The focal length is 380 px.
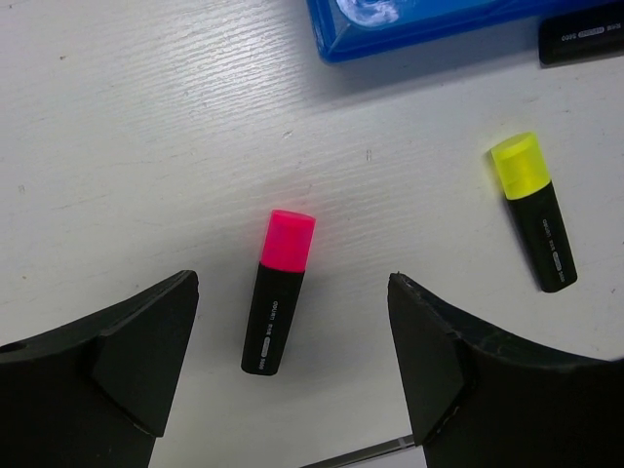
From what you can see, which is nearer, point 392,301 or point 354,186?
point 392,301

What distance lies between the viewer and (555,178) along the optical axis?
0.239 meters

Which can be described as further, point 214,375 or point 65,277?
point 214,375

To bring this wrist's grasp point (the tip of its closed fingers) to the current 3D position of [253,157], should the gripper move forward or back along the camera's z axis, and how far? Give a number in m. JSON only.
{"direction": "forward", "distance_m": 0.070}

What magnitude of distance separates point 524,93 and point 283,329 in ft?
0.661

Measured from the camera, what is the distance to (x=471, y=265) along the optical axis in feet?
0.816

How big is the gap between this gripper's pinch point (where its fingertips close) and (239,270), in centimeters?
9.2

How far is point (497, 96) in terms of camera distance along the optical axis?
223mm

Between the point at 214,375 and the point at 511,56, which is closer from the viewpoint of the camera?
the point at 511,56

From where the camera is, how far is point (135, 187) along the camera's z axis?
0.218 m

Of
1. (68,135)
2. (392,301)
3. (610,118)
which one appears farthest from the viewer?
(610,118)

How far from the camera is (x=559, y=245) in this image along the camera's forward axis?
237 millimetres

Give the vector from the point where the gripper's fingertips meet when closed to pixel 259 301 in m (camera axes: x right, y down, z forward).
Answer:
(-0.021, 0.021, 0.078)

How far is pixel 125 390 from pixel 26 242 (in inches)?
6.96

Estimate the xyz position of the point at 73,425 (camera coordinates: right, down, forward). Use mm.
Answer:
(-44, 36, 73)

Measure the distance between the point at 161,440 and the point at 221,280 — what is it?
12.4 cm

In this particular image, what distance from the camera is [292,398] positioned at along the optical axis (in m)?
0.261

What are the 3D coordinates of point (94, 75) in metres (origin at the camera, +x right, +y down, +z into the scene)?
(-0.112, -0.086, 0.202)

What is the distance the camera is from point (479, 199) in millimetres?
238

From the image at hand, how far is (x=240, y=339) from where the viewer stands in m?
0.246

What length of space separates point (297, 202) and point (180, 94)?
3.46 inches

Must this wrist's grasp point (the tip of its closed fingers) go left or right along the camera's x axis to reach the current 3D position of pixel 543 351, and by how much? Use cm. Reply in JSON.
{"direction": "right", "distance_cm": 5.3}

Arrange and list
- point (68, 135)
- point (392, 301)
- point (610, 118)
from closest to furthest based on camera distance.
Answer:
point (392, 301) < point (68, 135) < point (610, 118)

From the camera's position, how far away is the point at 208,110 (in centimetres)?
21.1

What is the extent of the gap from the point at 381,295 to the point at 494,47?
0.528ft

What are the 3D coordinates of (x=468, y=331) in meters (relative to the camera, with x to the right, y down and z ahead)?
(0.038, 0.022, 0.087)

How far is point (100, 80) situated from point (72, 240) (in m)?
0.092
